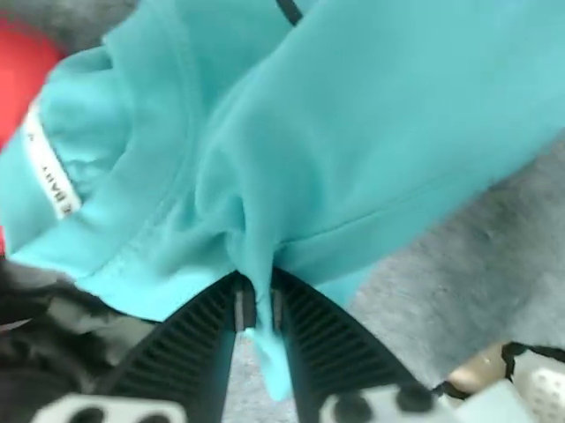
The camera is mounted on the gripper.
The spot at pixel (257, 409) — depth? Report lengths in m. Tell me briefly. Its depth is about 0.253 m.
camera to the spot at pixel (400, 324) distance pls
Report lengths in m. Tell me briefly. 0.229 m, roughly.
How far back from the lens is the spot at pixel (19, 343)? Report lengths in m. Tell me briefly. It's 0.204 m away.
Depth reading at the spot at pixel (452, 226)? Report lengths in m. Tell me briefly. Looks like 0.207 m.
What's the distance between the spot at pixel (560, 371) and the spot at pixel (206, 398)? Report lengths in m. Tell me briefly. 0.235 m
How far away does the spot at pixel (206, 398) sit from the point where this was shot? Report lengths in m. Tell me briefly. 0.081 m.
